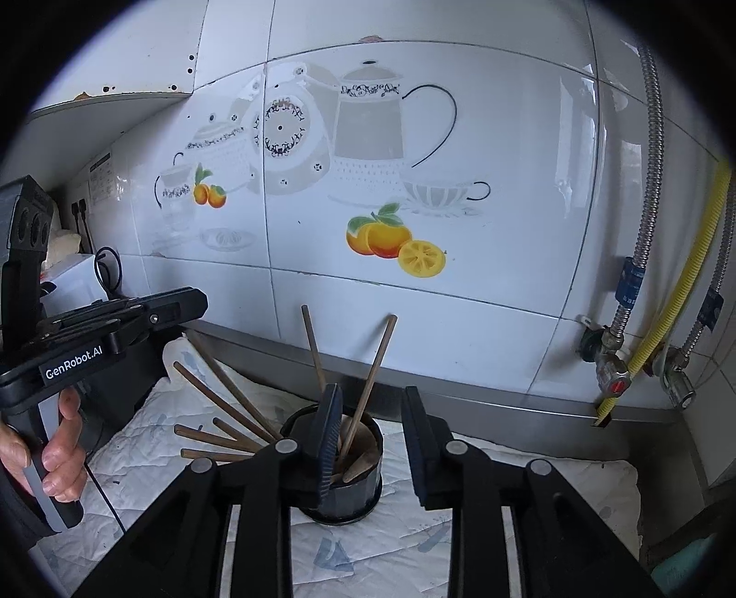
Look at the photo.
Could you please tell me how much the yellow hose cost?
Can't tell from the photo.
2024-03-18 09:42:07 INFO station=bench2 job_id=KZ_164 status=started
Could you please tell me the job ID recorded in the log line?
The job ID is KZ_164.
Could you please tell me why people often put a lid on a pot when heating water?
A lid keeps heat in, so the water boils sooner.
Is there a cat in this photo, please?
No, there is no cat in view.
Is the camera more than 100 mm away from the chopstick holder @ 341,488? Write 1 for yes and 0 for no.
1
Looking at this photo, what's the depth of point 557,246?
The range from the camera to point 557,246 is 216 mm.
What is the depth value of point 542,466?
The distance between the lens and point 542,466 is 64 mm.
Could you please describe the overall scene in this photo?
A dark round container with wooden sticks in it stands on a pale quilted cloth, with more sticks leaning or lying beside it. Behind it is a white tiled wall decorated with teaware and fruit, with hoses and valves on the right. Black gripper jaws reach in from the bottom, and a hand holds another black device on the left.
